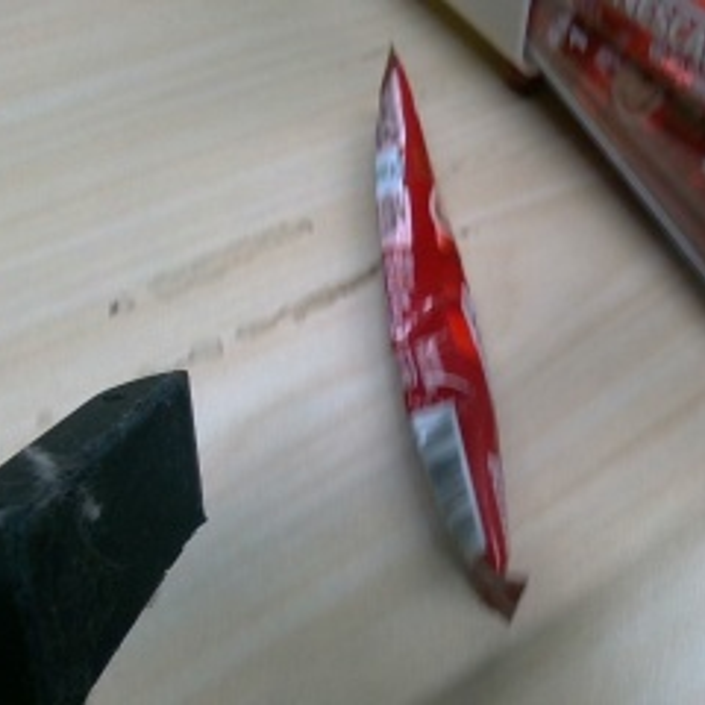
What's the minimum gripper opening that fits around the single red stick sachet? Report lengths in mm.
Answer: 19 mm
